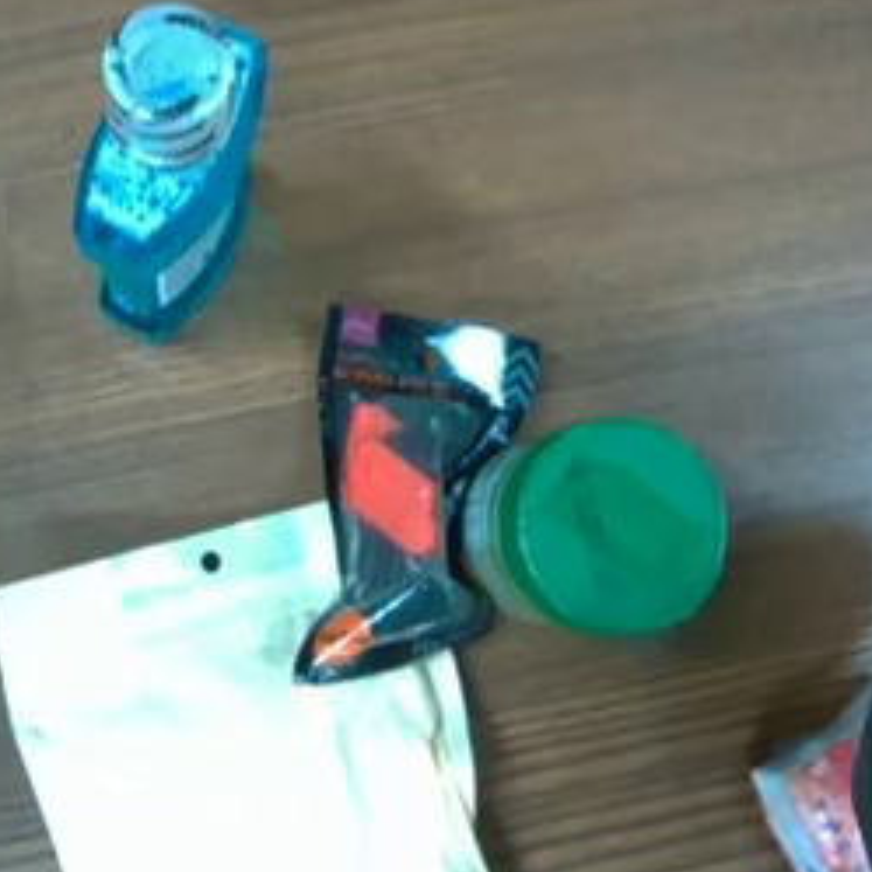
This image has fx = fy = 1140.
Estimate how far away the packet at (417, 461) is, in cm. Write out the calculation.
True span: about 12.2 cm
Edges: (392, 668), (435, 324)
Span in pixels = sqrt((435 - 392)^2 + (668 - 324)^2) = 347 px
Depth = focal length * true span / span in pixels = 1140 * 12.2 / 347 = 40.1 cm
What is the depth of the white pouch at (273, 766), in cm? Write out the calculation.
True span: about 14.1 cm
Edges: (48, 822), (463, 719)
Span in pixels = sqrt((463 - 48)^2 + (822 - 719)^2) = 428 px
Depth = focal length * true span / span in pixels = 1140 * 14.1 / 428 = 37.6 cm
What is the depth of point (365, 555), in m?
0.39
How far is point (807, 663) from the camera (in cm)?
42.2
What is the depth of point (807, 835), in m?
0.38
